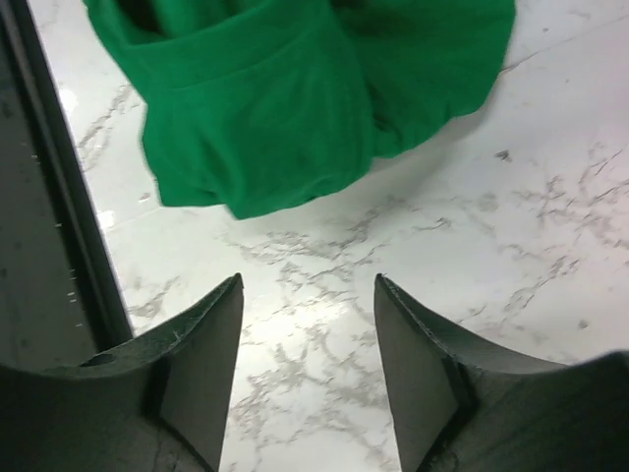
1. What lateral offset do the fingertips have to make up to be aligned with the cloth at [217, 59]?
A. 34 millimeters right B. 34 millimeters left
B
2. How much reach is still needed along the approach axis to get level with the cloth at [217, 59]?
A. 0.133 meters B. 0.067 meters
B
